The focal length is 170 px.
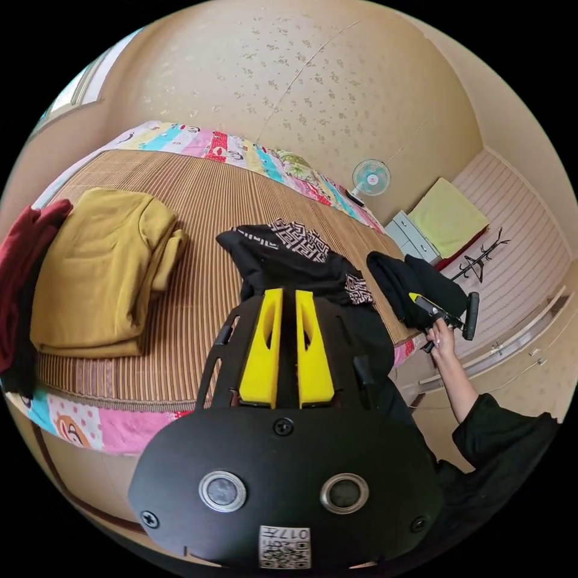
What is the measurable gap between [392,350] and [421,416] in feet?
4.41

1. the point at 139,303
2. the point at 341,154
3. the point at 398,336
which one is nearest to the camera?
the point at 139,303

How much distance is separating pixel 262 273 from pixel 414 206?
3111 mm

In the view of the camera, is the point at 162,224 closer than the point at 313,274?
Yes

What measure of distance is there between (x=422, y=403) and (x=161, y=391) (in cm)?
211.7

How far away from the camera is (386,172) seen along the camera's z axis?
1286mm

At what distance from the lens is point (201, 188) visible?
0.47m

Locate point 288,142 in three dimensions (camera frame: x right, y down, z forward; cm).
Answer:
(-3.7, -145.6, 122.7)

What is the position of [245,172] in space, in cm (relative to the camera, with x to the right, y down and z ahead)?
(-23.3, -61.3, 70.0)

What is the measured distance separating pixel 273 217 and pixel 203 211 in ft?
0.84

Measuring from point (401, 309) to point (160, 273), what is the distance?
83.7 centimetres

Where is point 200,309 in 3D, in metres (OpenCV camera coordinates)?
(-0.169, 0.025, 0.287)

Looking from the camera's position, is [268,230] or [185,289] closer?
[185,289]

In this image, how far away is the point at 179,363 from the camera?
8.62 inches

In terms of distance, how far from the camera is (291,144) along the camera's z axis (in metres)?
1.25

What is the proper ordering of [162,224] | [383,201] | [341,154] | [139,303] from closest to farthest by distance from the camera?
1. [139,303]
2. [162,224]
3. [341,154]
4. [383,201]

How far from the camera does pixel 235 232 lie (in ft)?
1.23

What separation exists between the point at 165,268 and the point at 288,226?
42.1 cm

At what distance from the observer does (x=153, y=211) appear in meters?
0.27

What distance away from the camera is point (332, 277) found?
49.5 cm

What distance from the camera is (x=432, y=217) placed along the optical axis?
6.140 ft

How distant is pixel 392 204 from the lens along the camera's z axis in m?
2.09

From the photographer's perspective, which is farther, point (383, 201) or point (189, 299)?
point (383, 201)
